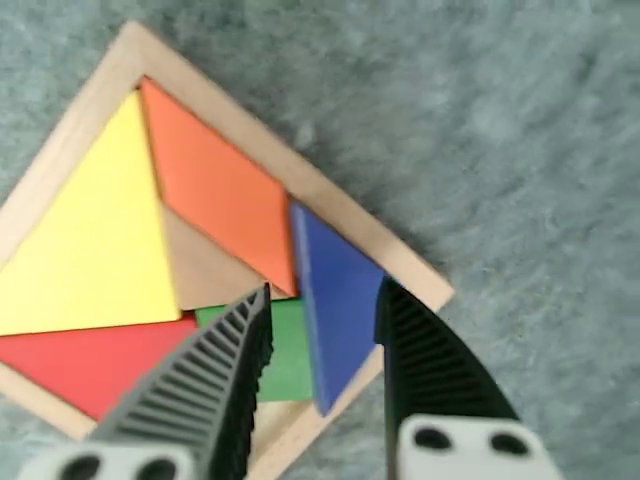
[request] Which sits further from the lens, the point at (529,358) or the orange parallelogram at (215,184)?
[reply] The point at (529,358).
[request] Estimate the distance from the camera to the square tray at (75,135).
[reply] 13.2cm.
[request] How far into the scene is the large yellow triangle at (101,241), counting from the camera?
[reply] 14.1cm.
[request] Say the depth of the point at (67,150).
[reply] 13.4cm.
